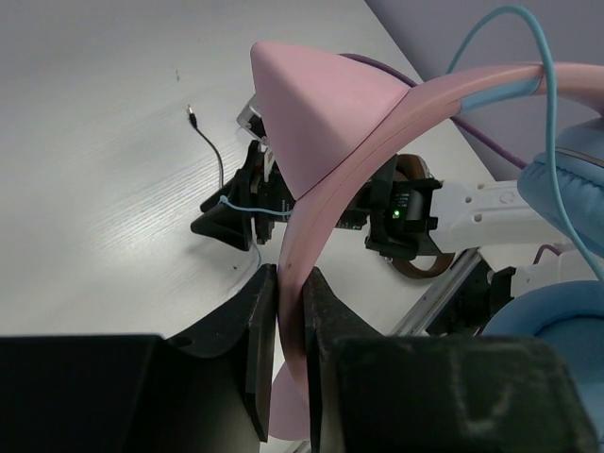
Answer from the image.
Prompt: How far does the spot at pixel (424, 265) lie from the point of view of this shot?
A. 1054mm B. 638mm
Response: B

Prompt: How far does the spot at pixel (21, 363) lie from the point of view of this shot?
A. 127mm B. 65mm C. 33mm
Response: C

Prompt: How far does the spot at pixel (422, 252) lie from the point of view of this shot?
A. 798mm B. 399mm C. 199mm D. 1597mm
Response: B

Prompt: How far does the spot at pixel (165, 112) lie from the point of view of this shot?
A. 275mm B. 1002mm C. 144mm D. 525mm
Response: D

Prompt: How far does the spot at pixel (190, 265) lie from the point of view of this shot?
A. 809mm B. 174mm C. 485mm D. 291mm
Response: C

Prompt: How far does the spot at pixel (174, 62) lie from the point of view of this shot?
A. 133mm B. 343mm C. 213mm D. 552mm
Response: D

